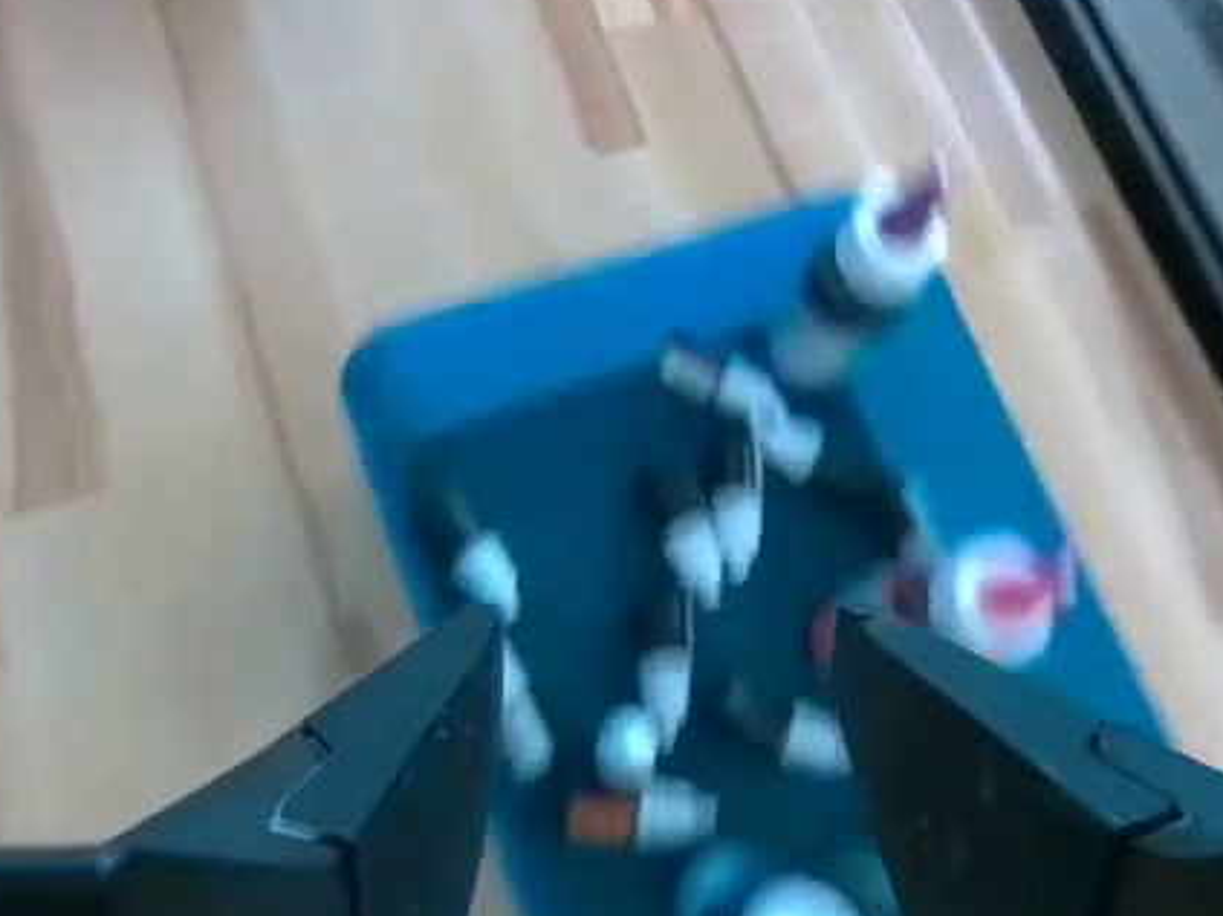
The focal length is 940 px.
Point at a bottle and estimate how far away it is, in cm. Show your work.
Position in the image: (877, 264)
Edge pixels: (825, 250), (908, 302)
Apparent size = sqrt((908 - 825)**2 + (302 - 250)**2) = 98 px
Physical size ~ 2.7 cm
Depth = focal length * physical size / apparent size = 940 * 2.7 / 98 = 25.9 cm
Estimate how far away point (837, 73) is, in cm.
37.8
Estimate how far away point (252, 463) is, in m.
0.31
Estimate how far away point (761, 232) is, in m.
0.28
